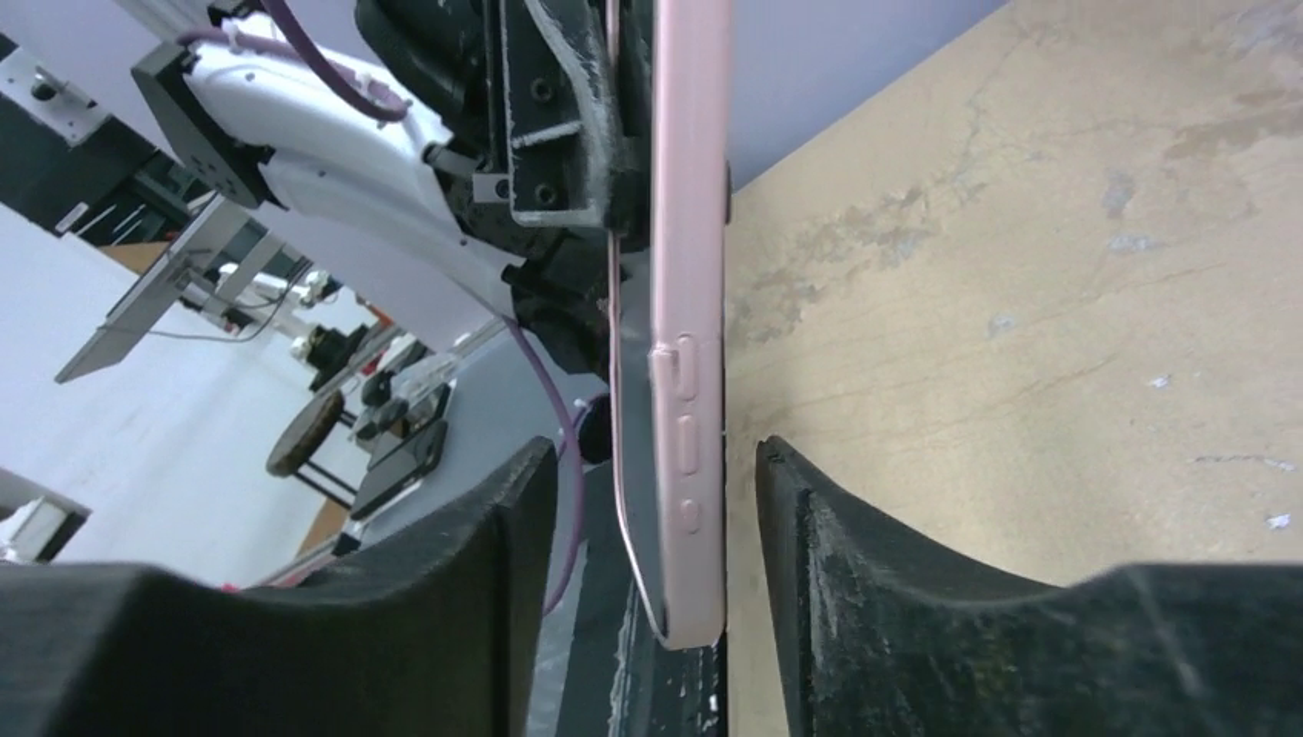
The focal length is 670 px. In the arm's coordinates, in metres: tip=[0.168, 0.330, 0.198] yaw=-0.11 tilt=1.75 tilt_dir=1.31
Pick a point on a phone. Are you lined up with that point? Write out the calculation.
Phone: pixel (676, 398)
Spot straight below the gripper: (998, 735)
Offset right in the image: about 0.021 m (measured parallel to the ground, though from here the point appears left of the landing spot)
Offset up in the image: about -0.018 m (measured parallel to the ground, though from here the point appears above the landing spot)
Image right, in the arm's axes = (cos(yaw), sin(yaw)) = (cos(-0.11), sin(-0.11)) = (0.994, -0.110)
Image up, in the arm's axes = (-sin(yaw), cos(yaw)) = (0.110, 0.994)
Move = offset right * image right + offset up * image up = 0.021 * (0.994, -0.110) + (-0.018) * (0.110, 0.994) = (0.019, -0.020) m
Goal = tip + move = (0.168, 0.330) + (0.019, -0.020) = (0.187, 0.310) m
Distance to move = sqrt(0.019^2 + (-0.020)^2) = 0.028 m
Lined up (within 0.02 m)? 0.028 >= 0.02, so no
